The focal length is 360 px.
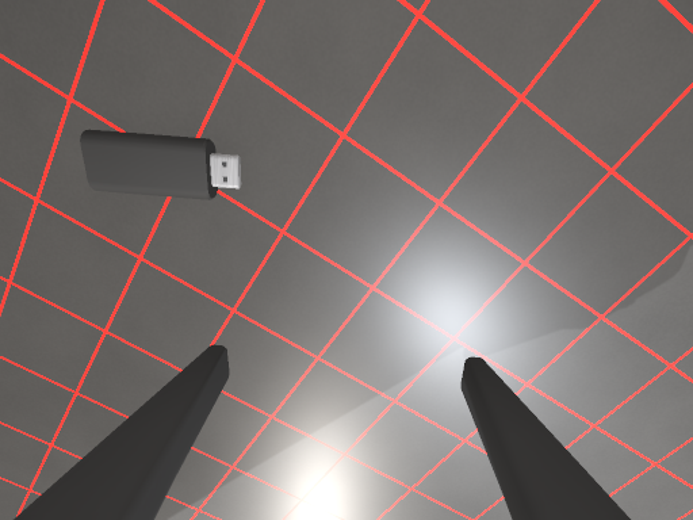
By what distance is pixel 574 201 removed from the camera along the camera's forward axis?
9.5 centimetres

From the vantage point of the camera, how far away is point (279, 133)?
3.58 inches

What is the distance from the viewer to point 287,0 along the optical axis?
0.080m

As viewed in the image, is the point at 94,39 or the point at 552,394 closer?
the point at 94,39

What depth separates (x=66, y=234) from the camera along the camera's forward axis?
0.103 meters

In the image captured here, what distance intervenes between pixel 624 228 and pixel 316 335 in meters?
0.091

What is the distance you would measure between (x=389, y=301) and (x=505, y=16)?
0.075 metres

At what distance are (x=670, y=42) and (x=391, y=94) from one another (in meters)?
0.062

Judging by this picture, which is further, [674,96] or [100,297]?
[100,297]

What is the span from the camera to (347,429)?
12.7 cm

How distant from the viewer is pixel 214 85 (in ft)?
0.287

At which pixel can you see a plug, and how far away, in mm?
[157, 164], 88 mm

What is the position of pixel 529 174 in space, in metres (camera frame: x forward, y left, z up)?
(0.092, -0.047, 0.022)

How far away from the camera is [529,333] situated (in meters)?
0.110

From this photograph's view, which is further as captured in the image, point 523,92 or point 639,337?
point 639,337

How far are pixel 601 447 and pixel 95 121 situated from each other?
0.186 meters

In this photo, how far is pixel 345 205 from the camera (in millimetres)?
97

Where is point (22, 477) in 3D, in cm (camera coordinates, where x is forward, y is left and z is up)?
(14.3, 12.8, -8.6)
